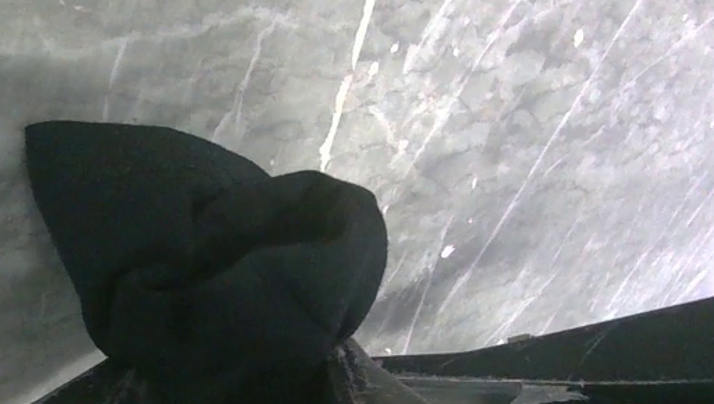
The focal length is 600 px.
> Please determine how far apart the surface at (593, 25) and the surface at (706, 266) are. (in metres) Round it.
0.45
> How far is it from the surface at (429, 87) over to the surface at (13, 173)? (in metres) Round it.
0.12
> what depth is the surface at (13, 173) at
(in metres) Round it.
0.11
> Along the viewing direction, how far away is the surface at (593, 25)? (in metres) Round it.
0.25
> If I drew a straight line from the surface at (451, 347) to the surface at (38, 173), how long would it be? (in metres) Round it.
0.22
